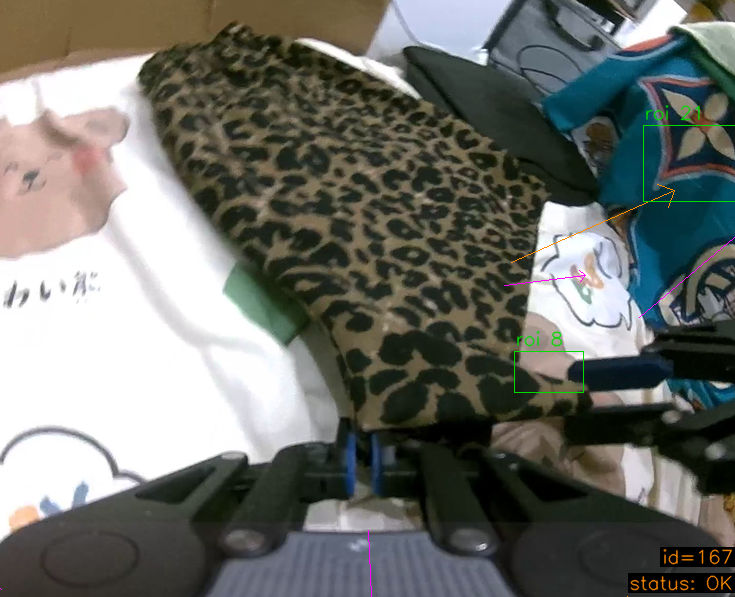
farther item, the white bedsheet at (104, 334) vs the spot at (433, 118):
The spot at (433, 118).
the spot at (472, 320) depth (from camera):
24 centimeters.
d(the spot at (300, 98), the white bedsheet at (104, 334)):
28 centimeters.
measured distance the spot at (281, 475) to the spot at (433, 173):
32 centimeters.
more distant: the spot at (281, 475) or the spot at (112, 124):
The spot at (112, 124).
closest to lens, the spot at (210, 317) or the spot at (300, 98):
The spot at (210, 317).
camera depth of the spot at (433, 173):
34 centimeters.
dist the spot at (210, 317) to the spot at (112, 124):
23 centimeters.
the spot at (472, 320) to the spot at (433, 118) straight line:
25 centimeters.
